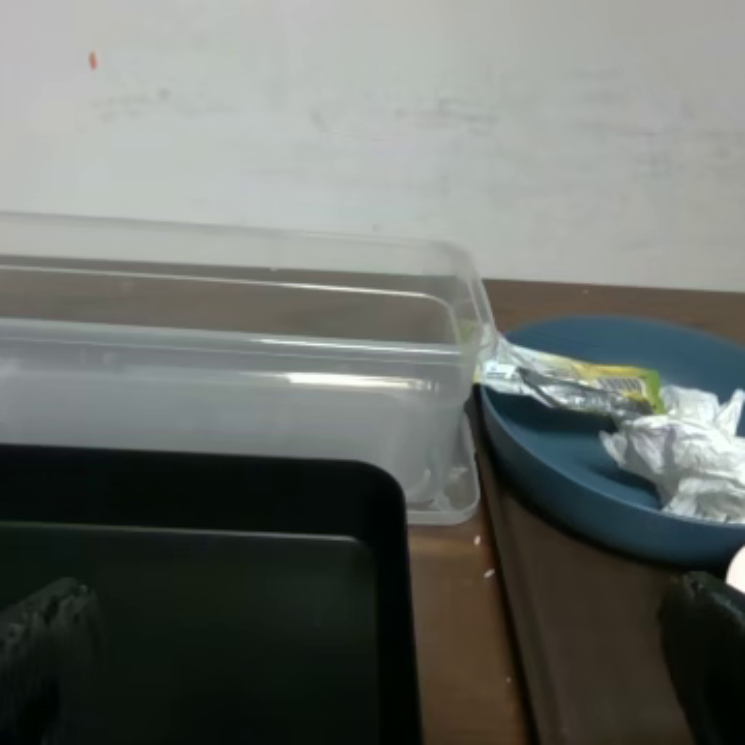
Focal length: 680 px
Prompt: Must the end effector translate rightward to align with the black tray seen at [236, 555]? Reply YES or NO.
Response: NO

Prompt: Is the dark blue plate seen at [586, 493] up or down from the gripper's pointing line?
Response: Down

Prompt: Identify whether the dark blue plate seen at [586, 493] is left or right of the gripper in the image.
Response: Right

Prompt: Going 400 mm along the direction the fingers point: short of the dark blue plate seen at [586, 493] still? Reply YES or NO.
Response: NO

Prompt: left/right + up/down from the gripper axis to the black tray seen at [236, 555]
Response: Left by 66 mm, down by 143 mm

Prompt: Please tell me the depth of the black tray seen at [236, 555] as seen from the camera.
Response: 314 mm

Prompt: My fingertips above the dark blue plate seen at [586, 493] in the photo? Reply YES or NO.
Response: NO

